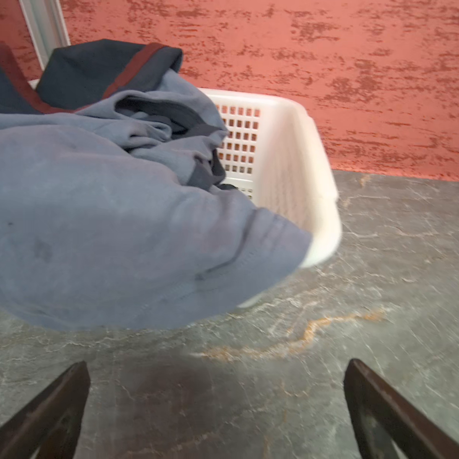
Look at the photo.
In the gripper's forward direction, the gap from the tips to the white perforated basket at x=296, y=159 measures 18 cm.
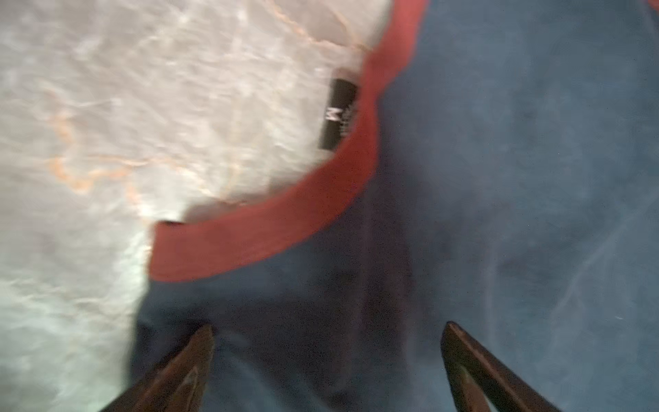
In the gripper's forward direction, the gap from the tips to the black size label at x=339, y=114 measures 5 cm.
